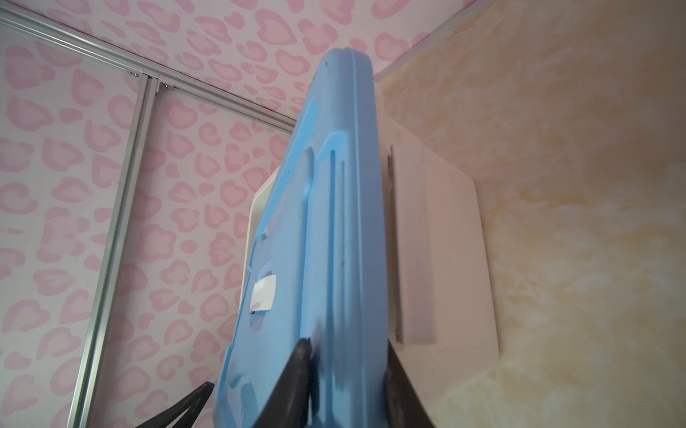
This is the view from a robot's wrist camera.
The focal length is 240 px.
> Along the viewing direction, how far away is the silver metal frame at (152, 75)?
55.9 centimetres
